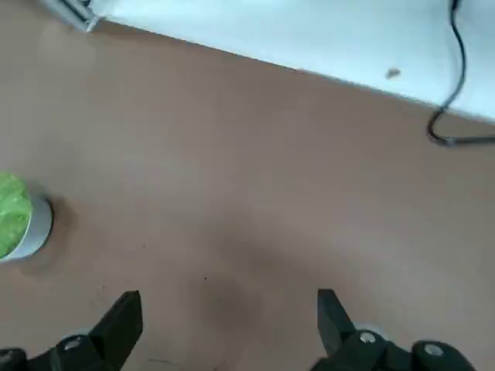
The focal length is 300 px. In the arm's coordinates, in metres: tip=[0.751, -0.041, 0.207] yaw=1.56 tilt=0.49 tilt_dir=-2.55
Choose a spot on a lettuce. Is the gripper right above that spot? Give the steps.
Lettuce: at (10, 223)
Spot straight below the gripper: (293, 282)
Offset right in the image ≈ -0.399 m
Offset up in the image ≈ 0.080 m
Image right, in the arm's axes = (cos(yaw), sin(yaw)) = (cos(1.56), sin(1.56)) = (0.011, 1.000)
Image up, in the arm's axes = (-sin(yaw), cos(yaw)) = (-1.000, 0.011)
Move = offset right × image right + offset up × image up = -0.399 × (0.011, 1.000) + 0.080 × (-1.000, 0.011) = (-0.084, -0.398) m
Target = tip + move = (0.751, -0.041) + (-0.084, -0.398) = (0.667, -0.439) m
Length of the move = √((-0.084)² + (-0.398)²) = 0.407 m
Lined up (within 0.02 m)? 0.407 ≥ 0.02, so no
